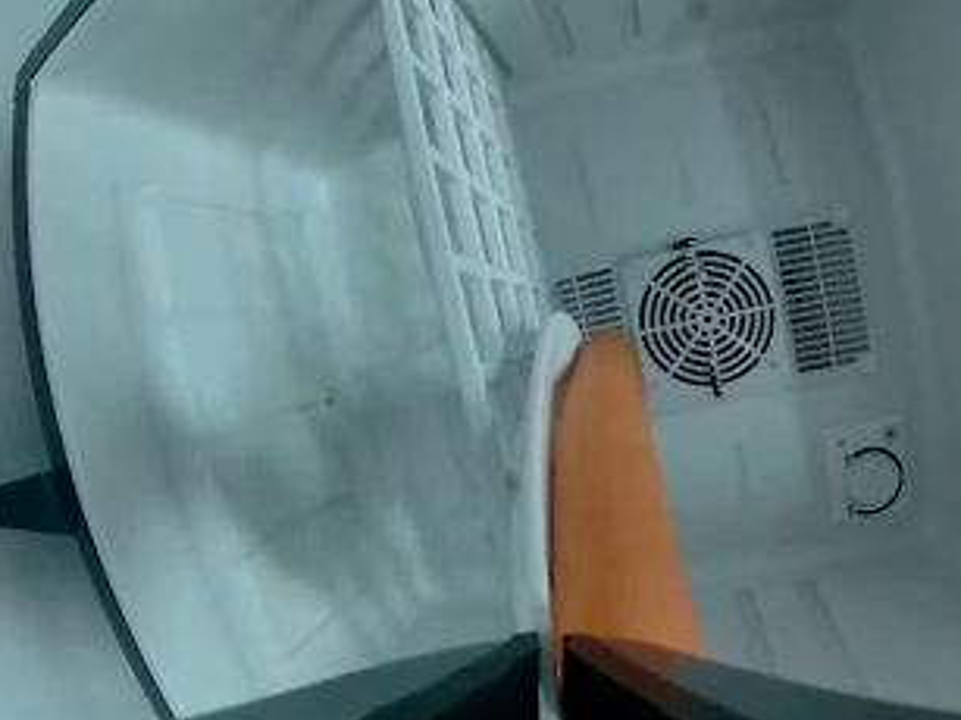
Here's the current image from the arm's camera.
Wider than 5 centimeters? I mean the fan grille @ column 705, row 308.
Yep.
